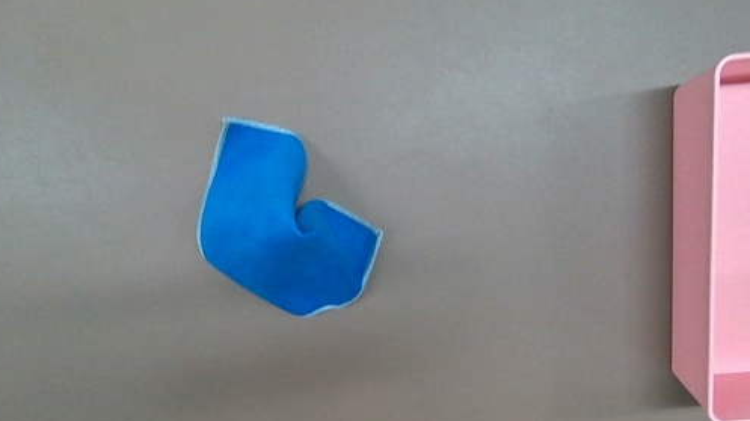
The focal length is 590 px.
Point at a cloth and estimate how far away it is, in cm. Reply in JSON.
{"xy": [279, 239], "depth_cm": 53.6}
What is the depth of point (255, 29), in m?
0.57
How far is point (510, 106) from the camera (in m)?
0.57
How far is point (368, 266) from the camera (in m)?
0.61
